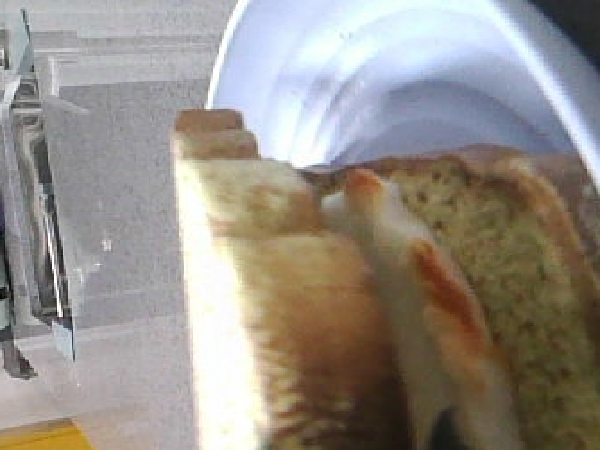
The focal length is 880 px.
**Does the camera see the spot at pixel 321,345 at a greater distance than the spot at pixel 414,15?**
Nope.

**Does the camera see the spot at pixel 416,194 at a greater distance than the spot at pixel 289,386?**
Yep.

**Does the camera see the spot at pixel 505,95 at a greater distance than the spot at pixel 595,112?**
Yep.

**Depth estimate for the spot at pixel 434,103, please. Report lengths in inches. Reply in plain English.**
The spot at pixel 434,103 sits about 7.5 inches away.

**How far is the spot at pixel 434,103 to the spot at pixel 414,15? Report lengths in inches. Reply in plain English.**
I get 0.8 inches.

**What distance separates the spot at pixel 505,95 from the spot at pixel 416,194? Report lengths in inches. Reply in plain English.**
They're about 1.1 inches apart.

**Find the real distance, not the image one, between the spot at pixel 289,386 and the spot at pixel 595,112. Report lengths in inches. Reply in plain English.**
It's about 2.0 inches.

